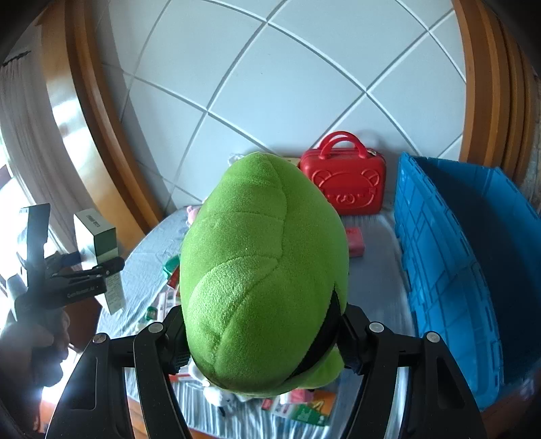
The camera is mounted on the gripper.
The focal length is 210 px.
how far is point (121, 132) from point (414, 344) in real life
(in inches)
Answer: ~44.1 inches.
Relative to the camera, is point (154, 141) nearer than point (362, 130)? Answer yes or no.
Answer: No.
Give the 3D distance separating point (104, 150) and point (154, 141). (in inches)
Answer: ~10.7 inches.
